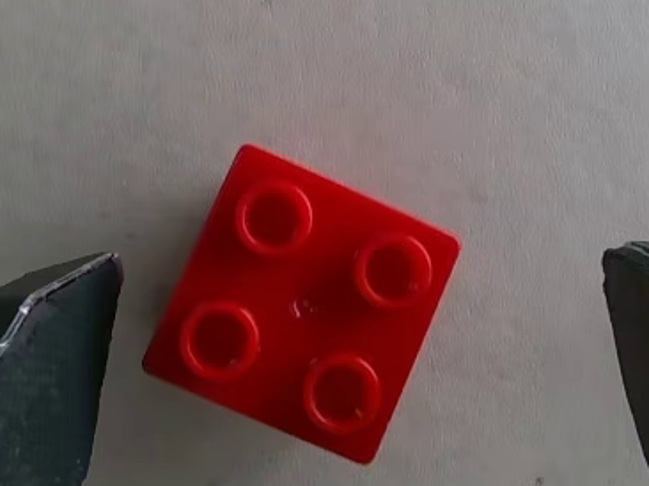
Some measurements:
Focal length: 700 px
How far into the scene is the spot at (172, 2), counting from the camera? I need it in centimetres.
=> Somewhere near 11.7 centimetres.
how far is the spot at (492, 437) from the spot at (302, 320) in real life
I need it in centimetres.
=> roughly 4.9 centimetres
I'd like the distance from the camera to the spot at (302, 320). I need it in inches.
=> Maybe 3.6 inches.
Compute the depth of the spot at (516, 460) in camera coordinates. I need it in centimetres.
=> That's 12.1 centimetres.
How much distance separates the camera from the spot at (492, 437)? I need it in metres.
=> The camera is 0.121 metres from the spot at (492, 437).
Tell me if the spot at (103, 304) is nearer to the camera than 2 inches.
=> no
